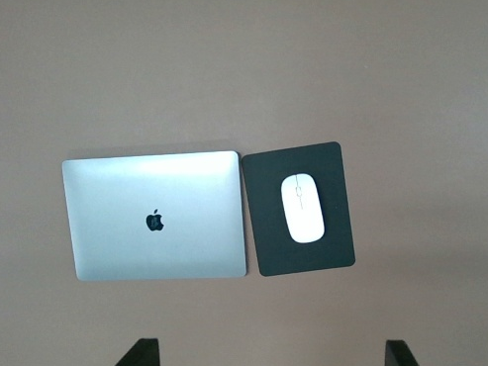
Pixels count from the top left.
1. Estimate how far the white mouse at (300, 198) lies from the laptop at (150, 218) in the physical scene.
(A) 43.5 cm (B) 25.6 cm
B
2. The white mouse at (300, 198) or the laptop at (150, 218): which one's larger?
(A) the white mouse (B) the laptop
B
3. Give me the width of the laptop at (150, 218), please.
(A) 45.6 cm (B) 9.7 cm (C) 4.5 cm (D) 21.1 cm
D
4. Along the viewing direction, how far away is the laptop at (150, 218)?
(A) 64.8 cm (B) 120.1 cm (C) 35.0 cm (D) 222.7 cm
A
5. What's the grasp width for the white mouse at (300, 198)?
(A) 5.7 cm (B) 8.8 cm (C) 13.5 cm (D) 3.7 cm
A
